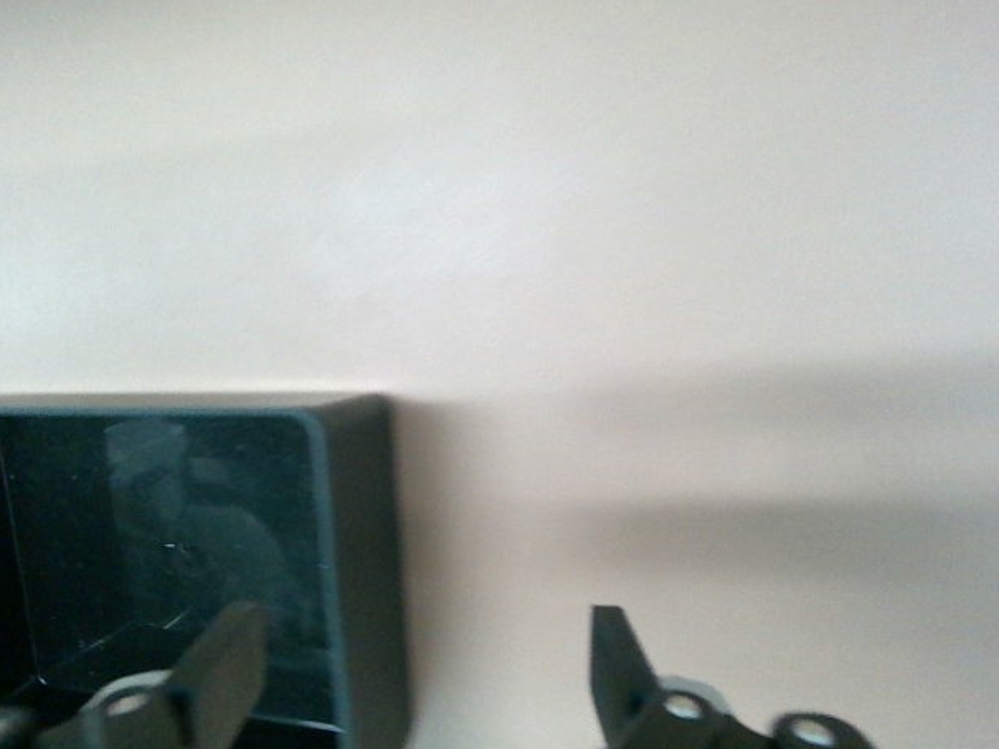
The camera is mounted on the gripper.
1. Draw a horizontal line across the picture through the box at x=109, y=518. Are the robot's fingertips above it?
no
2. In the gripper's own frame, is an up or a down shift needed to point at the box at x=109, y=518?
down
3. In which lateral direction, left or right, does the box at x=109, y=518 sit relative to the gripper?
left
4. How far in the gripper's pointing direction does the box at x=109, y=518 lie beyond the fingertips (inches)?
10.1 in
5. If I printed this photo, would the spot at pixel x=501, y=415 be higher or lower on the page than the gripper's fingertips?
higher
